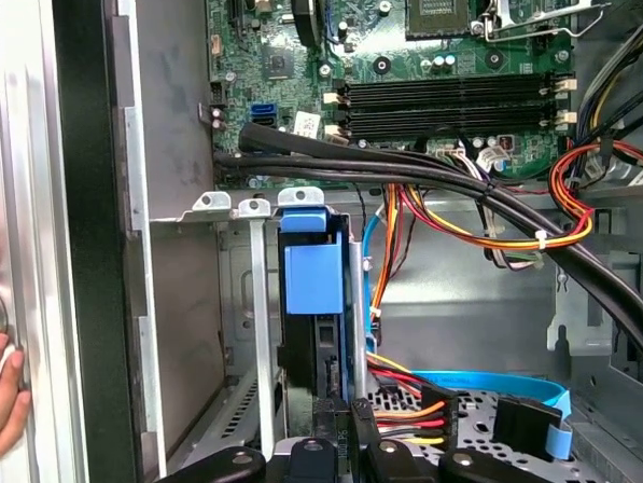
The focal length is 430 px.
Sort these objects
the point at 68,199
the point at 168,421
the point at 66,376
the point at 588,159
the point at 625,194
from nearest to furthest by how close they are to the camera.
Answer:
the point at 68,199 < the point at 168,421 < the point at 625,194 < the point at 588,159 < the point at 66,376

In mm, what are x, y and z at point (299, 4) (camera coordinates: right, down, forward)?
(-12, -126, 228)

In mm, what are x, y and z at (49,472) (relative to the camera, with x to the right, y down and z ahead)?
(-225, 190, 341)

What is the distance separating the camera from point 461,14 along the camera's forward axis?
28.6 centimetres

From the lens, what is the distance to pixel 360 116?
0.949ft

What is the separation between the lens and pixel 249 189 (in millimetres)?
311

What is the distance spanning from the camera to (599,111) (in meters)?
0.276

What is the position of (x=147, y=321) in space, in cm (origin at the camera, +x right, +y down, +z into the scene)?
(-6.5, 3.0, 15.7)

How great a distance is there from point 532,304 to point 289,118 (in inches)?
8.70

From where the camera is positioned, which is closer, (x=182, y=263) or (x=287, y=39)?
(x=182, y=263)

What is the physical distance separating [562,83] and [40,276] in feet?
1.327

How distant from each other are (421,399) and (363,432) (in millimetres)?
70

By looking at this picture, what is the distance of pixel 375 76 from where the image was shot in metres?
0.293

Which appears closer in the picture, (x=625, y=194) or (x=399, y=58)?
(x=625, y=194)

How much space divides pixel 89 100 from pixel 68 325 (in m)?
0.253

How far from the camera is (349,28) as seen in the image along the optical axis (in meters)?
0.293

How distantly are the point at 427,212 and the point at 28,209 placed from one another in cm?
30.8

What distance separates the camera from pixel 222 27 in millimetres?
299

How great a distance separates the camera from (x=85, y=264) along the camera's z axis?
0.150 m

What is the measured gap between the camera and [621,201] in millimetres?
237

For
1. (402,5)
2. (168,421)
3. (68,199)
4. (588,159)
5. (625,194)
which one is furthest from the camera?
(402,5)

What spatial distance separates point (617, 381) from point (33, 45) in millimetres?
465

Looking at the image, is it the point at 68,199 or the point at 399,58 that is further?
the point at 399,58
